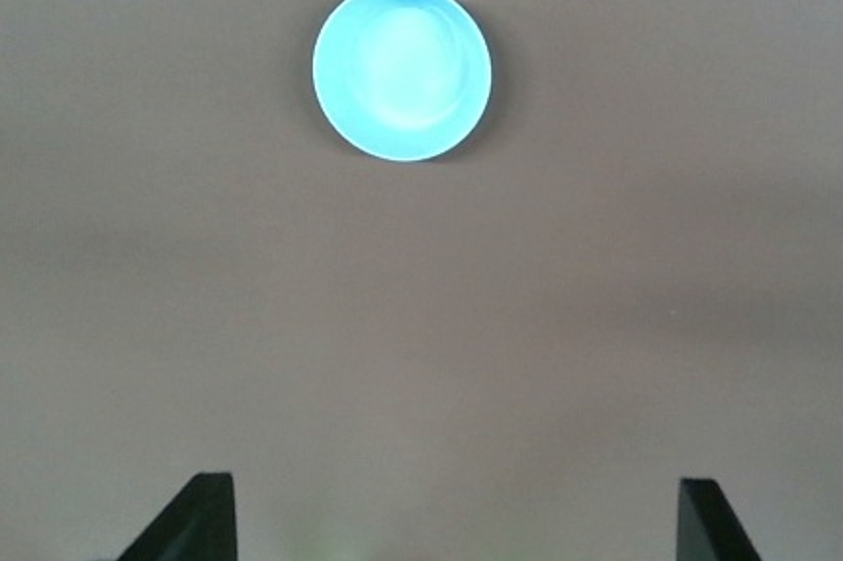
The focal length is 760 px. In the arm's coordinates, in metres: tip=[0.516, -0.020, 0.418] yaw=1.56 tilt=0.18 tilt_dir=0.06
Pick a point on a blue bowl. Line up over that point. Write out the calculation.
Blue bowl: at (401, 59)
Going straight down, the gripper lands at: (485, 137)
Error right in the picture ≈ -0.059 m
Error up in the picture ≈ 0.059 m
Picture right, in the arm's axes = (cos(yaw), sin(yaw)) = (cos(1.56), sin(1.56)) = (0.011, 1.000)
Picture up, in the arm's axes = (-sin(yaw), cos(yaw)) = (-1.000, 0.011)
Move = error right × picture right + error up × picture up = -0.059 × (0.011, 1.000) + 0.059 × (-1.000, 0.011) = (-0.060, -0.058) m
Target = tip + move = (0.516, -0.020) + (-0.060, -0.058) = (0.456, -0.078) m
Length of the move = √((-0.060)² + (-0.058)²) = 0.083 m
Lined up before moving (within 0.02 m)? 0.083 ≥ 0.02, so no
